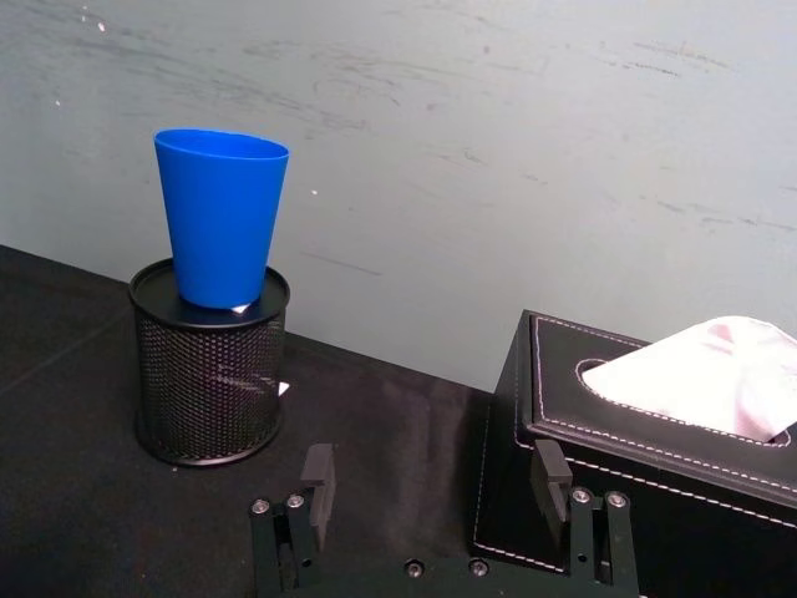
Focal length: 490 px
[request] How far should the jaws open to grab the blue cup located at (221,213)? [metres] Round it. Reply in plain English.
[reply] The blue cup located at (221,213) measures 0.05 m across.
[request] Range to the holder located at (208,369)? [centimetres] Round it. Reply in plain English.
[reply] The holder located at (208,369) appears at a camera distance of 25 cm.
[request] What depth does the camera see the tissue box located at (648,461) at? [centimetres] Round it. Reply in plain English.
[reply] The distance from the camera to the tissue box located at (648,461) is 22 cm.
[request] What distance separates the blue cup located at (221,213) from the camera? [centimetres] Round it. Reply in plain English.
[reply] Relative to the camera, the blue cup located at (221,213) sits at a depth of 23 cm.
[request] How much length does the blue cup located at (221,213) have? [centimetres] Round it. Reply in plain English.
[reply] Based on the photo, the length of the blue cup located at (221,213) is estimated at 9 cm.
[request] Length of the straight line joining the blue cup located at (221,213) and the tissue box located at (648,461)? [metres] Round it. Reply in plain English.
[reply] Straight-line distance, the blue cup located at (221,213) to the tissue box located at (648,461): 0.22 m.
